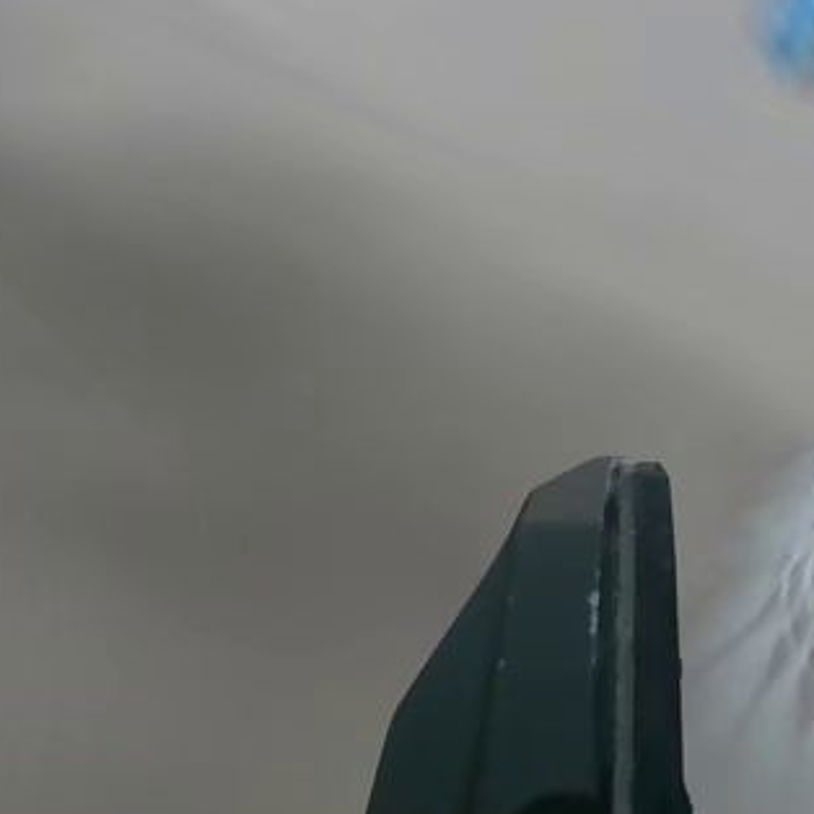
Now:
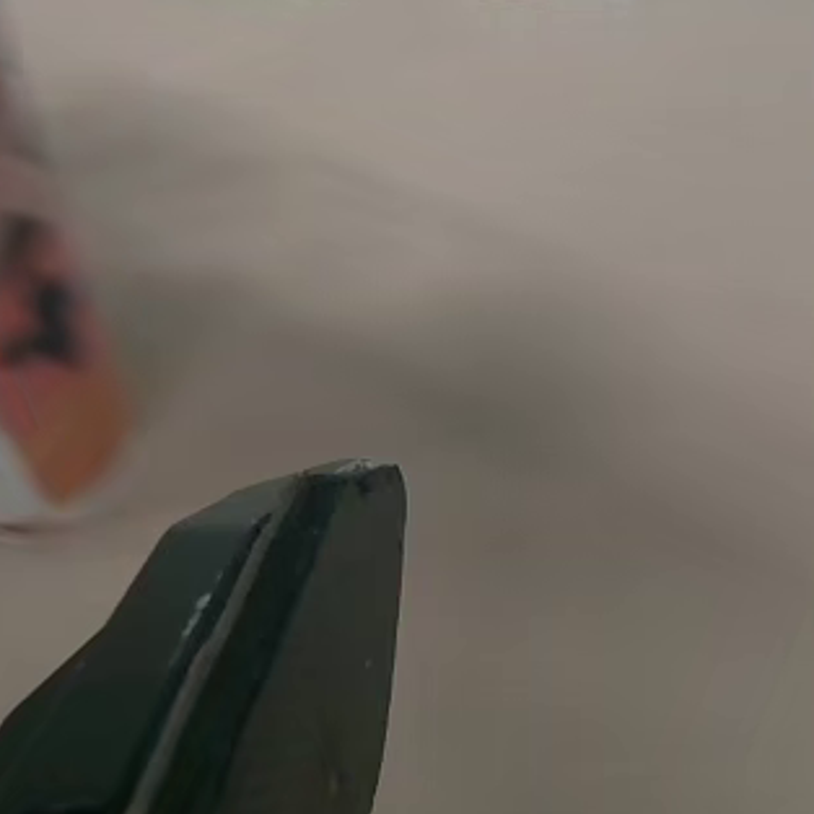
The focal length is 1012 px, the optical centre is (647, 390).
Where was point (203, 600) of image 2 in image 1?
on the gripper
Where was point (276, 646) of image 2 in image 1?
on the gripper
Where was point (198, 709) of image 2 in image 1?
on the gripper
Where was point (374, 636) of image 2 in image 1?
on the gripper
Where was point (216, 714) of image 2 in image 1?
on the gripper
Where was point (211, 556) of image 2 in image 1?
on the gripper
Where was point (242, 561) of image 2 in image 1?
on the gripper
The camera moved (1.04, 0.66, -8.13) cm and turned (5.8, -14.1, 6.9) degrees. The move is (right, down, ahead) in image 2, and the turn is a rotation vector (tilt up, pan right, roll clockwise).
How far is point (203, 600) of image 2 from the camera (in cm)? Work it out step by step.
Match in image 1: it moves with the camera, so can't triangulate
Depth by eye ~ 6.5 cm
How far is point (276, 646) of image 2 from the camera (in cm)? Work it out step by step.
Match in image 1: it moves with the camera, so can't triangulate
Depth by eye ~ 6.4 cm
